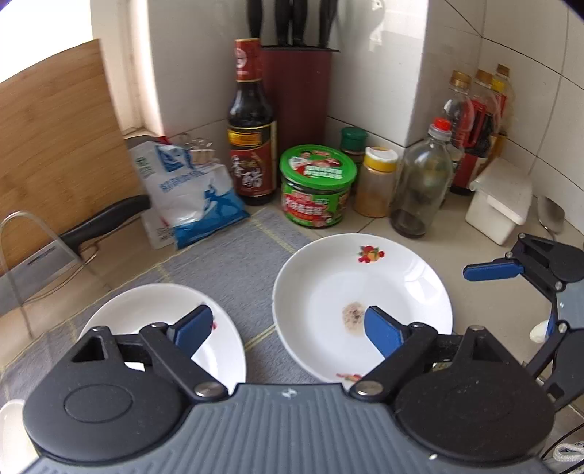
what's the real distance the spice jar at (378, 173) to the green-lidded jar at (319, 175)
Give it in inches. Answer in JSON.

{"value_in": 3.5}

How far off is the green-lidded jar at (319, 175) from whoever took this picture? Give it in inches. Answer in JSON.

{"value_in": 13.4}

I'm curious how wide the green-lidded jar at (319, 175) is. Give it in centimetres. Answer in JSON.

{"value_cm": 9.2}

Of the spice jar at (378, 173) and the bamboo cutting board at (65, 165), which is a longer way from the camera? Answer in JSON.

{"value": "spice jar"}

